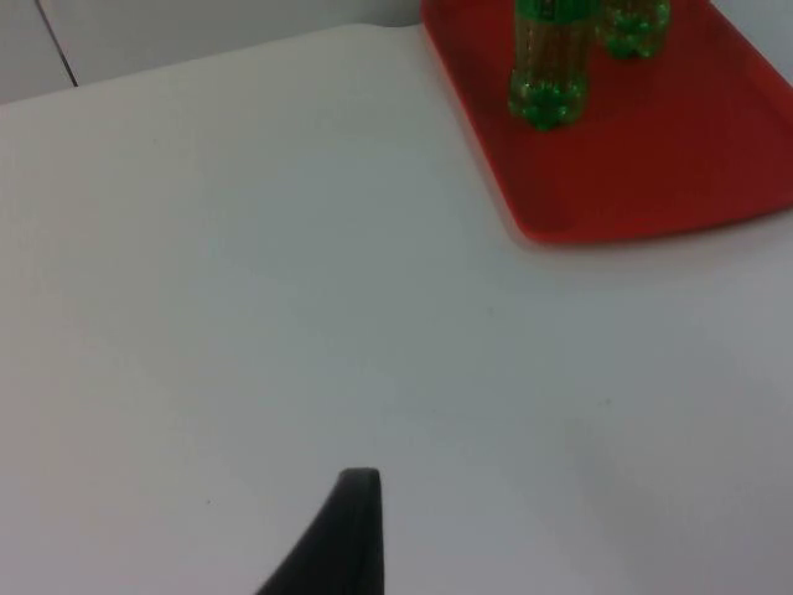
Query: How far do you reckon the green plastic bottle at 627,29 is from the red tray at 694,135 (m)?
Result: 0.121
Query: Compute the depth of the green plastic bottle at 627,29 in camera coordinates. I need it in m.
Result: 0.655
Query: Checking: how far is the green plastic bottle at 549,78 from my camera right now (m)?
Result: 0.585
